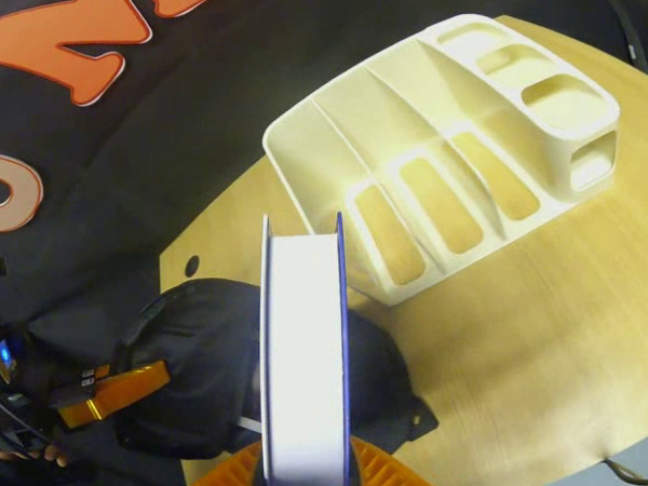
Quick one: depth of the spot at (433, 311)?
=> Around 0.376 m.
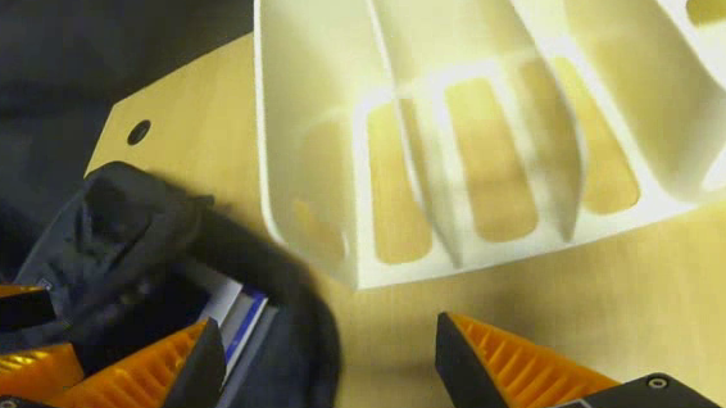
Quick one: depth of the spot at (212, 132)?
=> Around 0.486 m.
